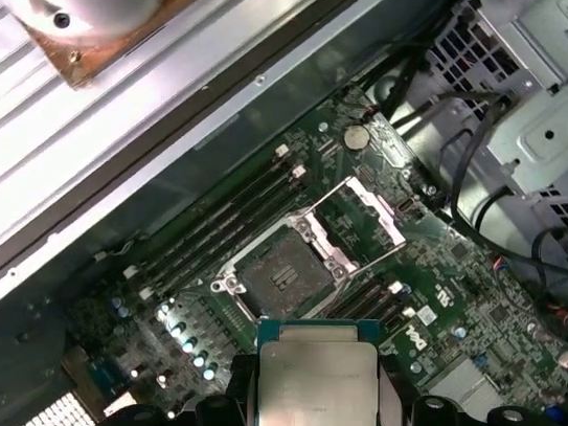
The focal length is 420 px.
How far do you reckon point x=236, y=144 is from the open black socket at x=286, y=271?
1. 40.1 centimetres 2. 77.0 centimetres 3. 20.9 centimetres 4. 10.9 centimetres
4.
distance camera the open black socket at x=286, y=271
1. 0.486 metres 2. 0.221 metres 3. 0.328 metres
3.
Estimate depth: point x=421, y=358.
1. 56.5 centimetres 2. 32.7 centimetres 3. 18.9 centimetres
2.
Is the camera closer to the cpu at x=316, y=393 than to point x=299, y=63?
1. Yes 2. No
1.
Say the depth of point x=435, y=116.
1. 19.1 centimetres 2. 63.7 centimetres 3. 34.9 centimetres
3.
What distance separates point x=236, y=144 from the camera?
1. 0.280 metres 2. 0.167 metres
1.
